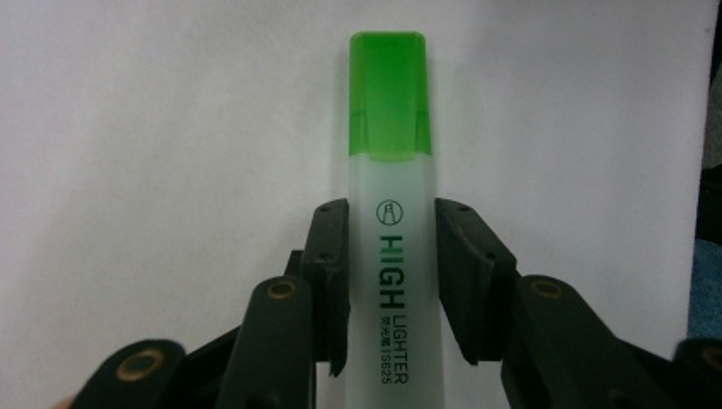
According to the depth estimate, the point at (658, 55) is 13.3 cm from the camera.
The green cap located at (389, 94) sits 9.8 cm from the camera.
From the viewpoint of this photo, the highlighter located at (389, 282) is 8.4 cm away.
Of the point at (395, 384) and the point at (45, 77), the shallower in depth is the point at (395, 384).
